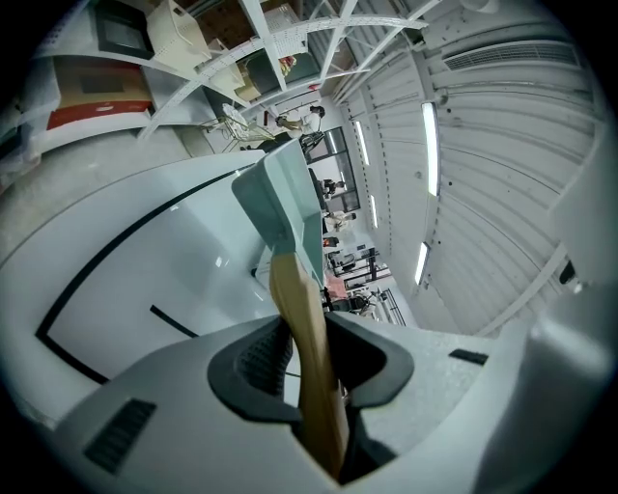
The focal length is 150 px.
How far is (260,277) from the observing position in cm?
24.3

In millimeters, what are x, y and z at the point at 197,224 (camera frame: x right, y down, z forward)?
(-158, -30, 178)

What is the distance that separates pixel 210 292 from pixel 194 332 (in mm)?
55

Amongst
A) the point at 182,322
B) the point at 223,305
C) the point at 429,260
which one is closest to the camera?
the point at 182,322

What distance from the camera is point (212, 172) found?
0.230 metres

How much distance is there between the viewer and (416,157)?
216.3 centimetres

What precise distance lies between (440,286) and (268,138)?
13.088 feet

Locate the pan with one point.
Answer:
(290,208)

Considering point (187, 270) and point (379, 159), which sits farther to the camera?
point (379, 159)

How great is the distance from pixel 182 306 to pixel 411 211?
12.995 feet

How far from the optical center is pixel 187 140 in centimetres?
98.8

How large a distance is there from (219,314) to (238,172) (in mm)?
324

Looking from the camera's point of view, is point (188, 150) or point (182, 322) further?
point (188, 150)

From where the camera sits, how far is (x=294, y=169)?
0.236 m

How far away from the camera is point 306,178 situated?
0.253 meters

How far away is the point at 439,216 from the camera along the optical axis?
2.113 m

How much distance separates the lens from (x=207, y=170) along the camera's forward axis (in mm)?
214

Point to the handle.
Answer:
(294, 309)

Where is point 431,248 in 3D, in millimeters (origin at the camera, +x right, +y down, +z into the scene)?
(2648, 72, 2609)
